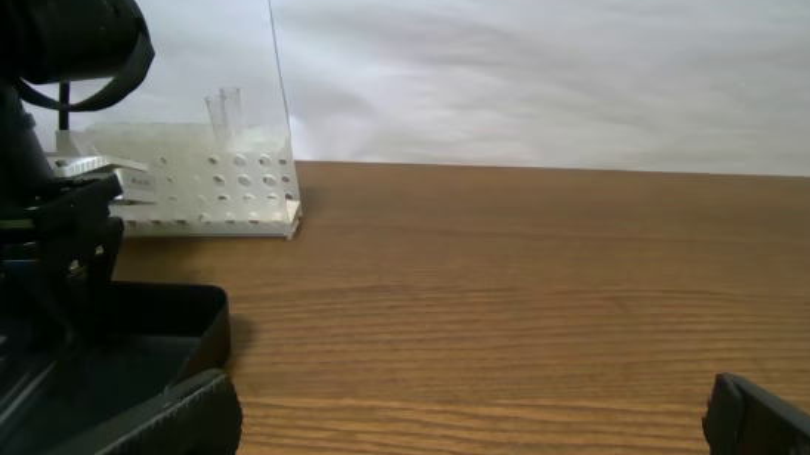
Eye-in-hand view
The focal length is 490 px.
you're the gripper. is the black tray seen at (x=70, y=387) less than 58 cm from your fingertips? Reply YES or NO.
YES
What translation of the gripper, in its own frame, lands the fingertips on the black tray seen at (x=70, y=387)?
25.5 cm to the left / 14.4 cm down / 14.8 cm forward
